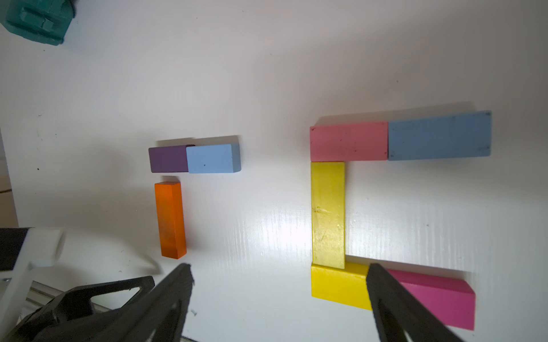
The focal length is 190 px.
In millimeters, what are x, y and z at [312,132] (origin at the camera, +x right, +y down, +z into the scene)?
(32, -30, 167)

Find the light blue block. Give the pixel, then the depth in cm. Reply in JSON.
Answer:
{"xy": [213, 158], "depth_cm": 20.3}

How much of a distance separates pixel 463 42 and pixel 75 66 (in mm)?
464

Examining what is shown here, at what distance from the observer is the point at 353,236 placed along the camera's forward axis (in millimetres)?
178

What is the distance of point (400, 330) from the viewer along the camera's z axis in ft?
0.26

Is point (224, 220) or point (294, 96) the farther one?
point (224, 220)

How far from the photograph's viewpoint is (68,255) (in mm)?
341

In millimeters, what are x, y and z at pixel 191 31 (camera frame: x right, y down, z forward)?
(-94, -145, 215)

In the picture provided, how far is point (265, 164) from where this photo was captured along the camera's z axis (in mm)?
199

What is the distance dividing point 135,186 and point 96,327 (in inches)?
5.96

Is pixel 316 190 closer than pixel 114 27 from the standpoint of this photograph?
Yes

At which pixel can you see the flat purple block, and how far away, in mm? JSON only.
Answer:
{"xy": [168, 159], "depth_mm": 224}

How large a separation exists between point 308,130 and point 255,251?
0.439 ft

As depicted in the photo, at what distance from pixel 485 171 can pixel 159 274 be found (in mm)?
368

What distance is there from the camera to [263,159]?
0.20 metres

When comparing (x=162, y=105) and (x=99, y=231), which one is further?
(x=99, y=231)

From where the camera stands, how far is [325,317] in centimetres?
19.3

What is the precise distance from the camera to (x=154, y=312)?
0.242ft

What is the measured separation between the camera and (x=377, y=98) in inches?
6.35
